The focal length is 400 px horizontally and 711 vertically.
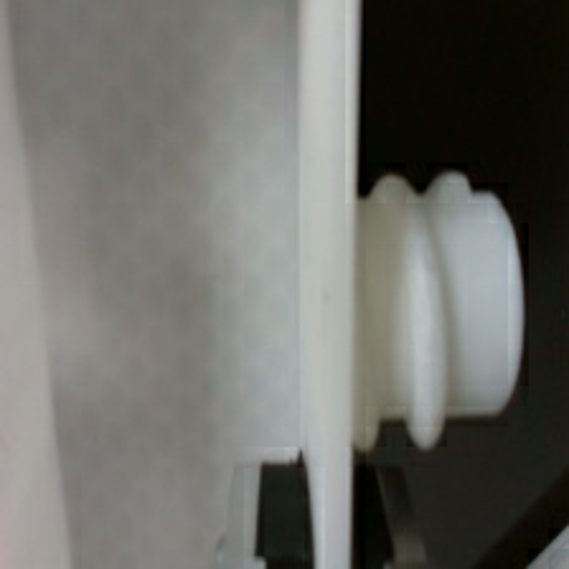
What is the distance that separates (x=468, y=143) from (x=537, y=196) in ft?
0.061

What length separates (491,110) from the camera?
0.295 feet

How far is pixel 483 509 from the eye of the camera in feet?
0.352

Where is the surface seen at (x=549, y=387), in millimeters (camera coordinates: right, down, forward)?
(66, 15, 102)

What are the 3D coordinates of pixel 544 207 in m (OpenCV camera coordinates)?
(0.060, -0.010, 0.094)

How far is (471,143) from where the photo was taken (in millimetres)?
91

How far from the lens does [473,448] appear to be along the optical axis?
0.341ft

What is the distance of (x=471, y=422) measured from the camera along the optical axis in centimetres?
10.3

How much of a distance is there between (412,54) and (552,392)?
61mm

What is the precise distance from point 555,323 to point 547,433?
17 millimetres

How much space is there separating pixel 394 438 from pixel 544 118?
54mm

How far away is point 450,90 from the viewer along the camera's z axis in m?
0.089

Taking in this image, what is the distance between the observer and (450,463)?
10.4 cm

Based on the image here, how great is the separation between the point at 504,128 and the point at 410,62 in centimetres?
2.4

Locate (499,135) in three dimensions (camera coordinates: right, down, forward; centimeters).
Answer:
(4.8, -1.8, 9.1)

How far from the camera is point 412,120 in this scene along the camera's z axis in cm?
8.9

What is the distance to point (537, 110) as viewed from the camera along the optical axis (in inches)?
3.56
